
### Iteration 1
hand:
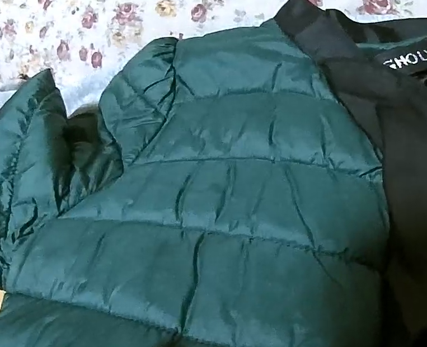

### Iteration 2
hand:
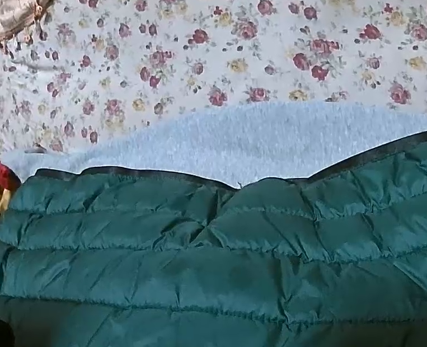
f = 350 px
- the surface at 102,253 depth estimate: 20.6 centimetres
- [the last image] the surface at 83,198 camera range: 27.5 centimetres
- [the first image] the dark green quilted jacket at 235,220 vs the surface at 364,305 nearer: The surface at 364,305
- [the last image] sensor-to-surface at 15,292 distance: 21.5 centimetres
